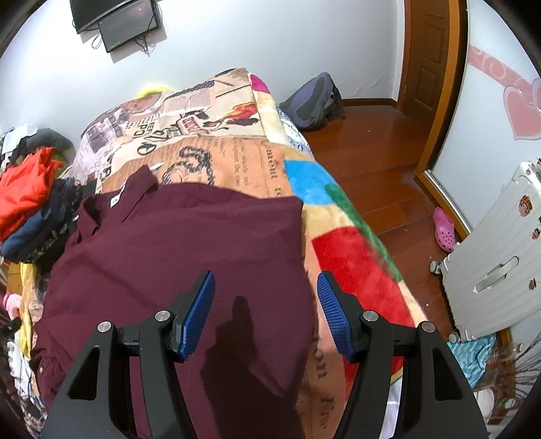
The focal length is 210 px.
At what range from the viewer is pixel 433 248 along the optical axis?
2.375ft

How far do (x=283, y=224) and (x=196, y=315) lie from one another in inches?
5.16

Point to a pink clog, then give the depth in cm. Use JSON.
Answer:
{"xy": [443, 230], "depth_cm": 71.2}

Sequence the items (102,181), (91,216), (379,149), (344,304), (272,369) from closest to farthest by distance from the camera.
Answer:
(344,304) → (272,369) → (91,216) → (102,181) → (379,149)

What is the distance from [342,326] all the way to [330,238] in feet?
0.472

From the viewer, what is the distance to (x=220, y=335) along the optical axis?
12.9 centimetres

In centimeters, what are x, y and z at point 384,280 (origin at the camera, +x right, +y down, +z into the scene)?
(12.4, 5.7, 18.2)

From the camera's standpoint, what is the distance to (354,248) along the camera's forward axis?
20.1 cm

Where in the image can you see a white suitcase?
(494,269)

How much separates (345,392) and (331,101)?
1.559m

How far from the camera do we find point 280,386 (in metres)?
0.108

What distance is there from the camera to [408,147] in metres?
1.152

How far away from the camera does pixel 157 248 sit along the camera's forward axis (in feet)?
0.579

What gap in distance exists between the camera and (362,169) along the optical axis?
1.060 metres

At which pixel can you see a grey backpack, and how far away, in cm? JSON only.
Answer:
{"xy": [312, 104], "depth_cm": 121.2}

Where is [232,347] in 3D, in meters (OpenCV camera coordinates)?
(-0.021, 0.085, 0.124)

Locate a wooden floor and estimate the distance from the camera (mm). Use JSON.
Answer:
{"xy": [378, 162], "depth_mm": 1086}

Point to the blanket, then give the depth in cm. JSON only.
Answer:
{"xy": [344, 249], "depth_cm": 19.8}

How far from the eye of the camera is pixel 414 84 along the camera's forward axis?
1.145 meters

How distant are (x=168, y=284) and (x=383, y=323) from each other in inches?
6.08

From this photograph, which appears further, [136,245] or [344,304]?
[136,245]

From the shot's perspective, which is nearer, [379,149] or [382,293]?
[382,293]
